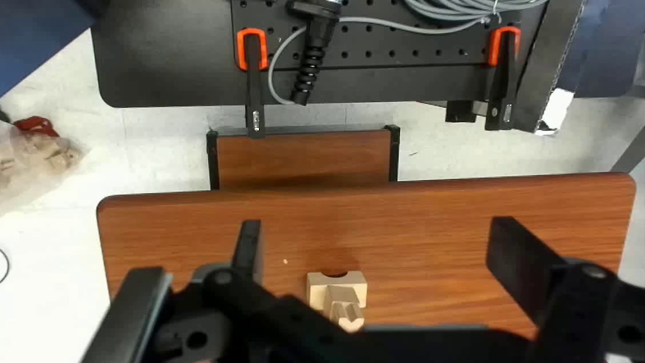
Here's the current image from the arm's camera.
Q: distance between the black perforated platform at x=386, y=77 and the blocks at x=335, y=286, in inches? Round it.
Estimated: 9 in.
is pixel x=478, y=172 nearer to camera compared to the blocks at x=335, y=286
No
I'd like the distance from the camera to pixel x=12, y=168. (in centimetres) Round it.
Pixel x=12, y=168 sits about 98 cm away.
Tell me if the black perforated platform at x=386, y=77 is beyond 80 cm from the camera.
No
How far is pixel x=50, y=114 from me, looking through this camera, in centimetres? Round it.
Somewhere near 107 cm.
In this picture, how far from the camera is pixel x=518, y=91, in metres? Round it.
0.49 m or so.
